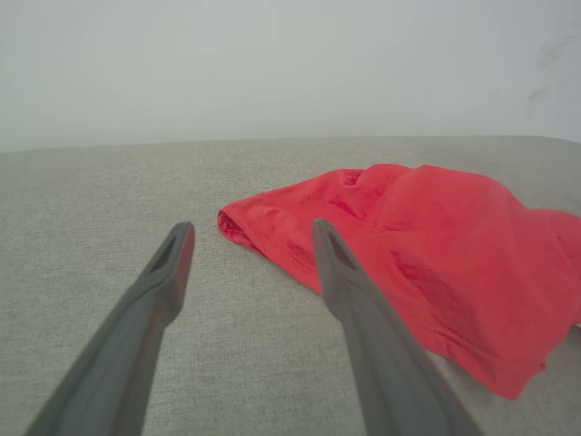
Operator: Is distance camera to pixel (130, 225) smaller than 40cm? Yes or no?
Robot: Yes.
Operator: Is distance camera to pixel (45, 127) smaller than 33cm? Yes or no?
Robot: No.
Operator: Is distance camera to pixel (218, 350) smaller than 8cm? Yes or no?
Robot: No.
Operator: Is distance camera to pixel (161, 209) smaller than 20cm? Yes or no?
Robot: No.
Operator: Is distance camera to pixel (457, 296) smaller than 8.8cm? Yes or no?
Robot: No.
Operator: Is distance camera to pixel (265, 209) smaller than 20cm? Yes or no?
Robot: No.
